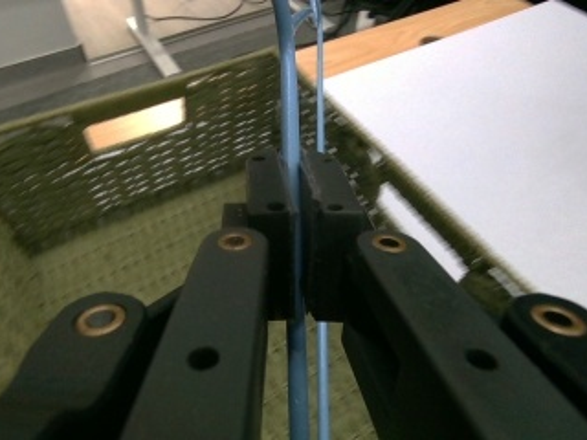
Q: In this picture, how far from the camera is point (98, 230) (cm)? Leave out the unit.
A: 34.9
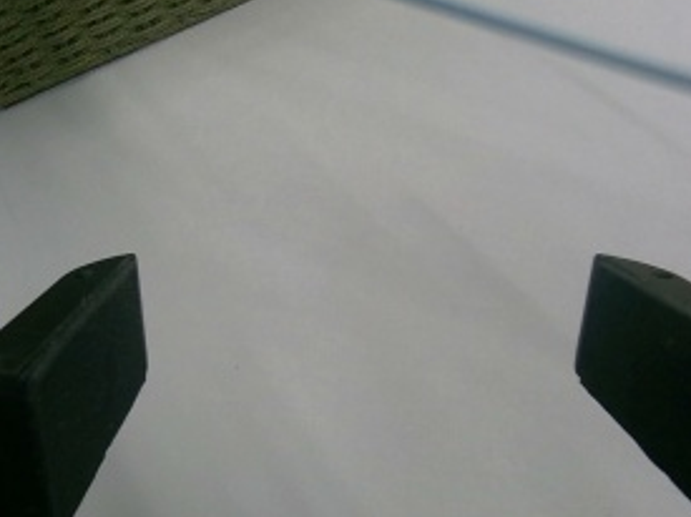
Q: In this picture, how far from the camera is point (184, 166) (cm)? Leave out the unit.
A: 32.1
